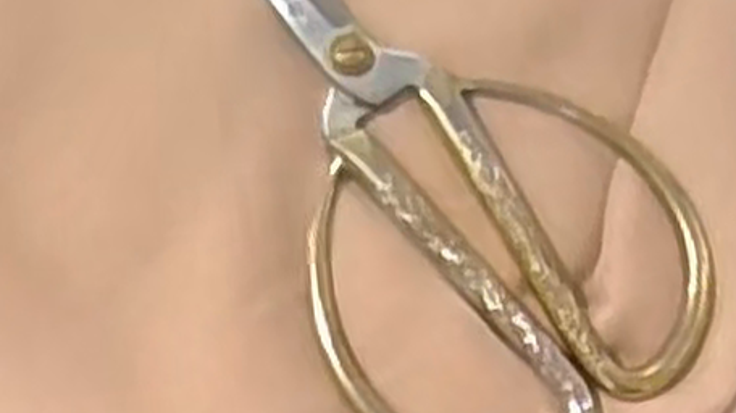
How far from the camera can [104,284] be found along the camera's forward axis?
265mm

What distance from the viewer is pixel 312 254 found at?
279 mm

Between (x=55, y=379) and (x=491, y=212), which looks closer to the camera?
(x=55, y=379)

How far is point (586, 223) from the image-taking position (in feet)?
0.944

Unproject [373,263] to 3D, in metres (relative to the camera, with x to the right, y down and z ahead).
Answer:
(0.001, 0.012, 0.279)

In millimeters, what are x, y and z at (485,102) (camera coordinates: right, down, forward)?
(27, -24, 292)

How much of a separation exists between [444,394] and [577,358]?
2.9 centimetres

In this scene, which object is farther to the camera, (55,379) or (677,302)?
(677,302)

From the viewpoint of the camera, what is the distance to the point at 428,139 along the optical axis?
0.944 ft

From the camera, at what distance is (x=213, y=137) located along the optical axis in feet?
0.926

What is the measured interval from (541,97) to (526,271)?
0.042 meters

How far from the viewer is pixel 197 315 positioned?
0.865 ft

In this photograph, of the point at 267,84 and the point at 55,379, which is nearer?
the point at 55,379

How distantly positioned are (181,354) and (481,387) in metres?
0.063

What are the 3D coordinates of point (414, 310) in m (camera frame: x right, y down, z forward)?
(0.010, 0.022, 0.277)

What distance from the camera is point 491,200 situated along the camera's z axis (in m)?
0.283

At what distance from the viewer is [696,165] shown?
29.2cm

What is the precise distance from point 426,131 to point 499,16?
1.28 inches

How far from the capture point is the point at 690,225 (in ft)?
0.939

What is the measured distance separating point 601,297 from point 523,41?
0.201ft

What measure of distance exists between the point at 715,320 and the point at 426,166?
72mm
